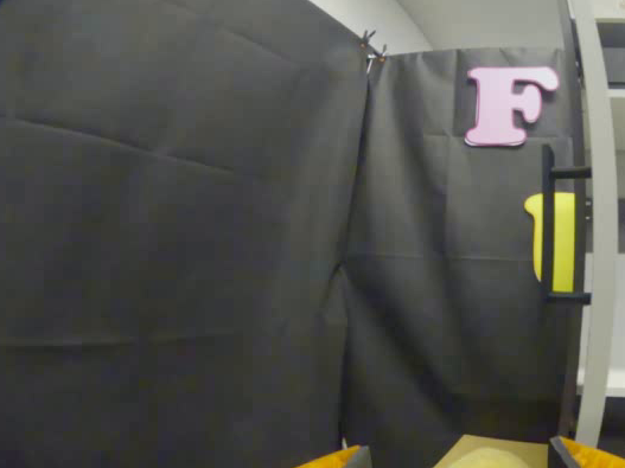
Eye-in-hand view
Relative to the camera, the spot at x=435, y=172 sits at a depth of 103.2 cm.
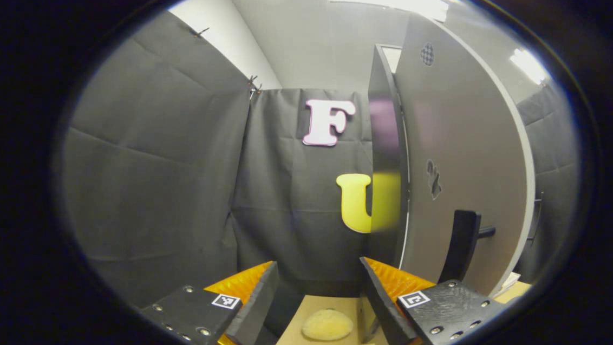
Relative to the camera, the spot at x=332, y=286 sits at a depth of 70.9 cm.
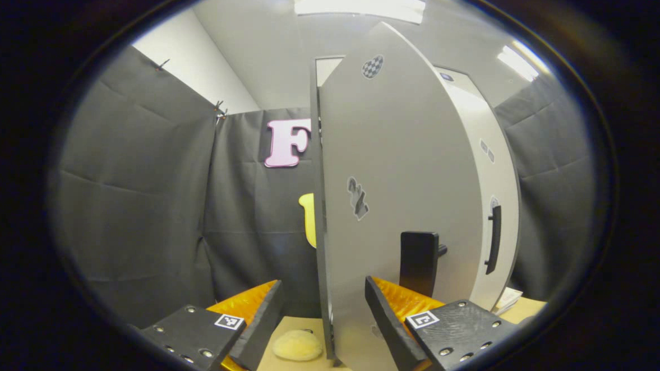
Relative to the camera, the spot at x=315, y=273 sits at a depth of 73.2 cm.
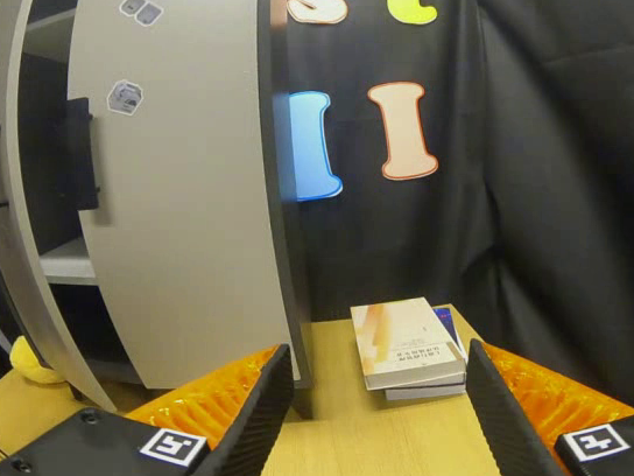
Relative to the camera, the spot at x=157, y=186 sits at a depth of 43.9 cm.
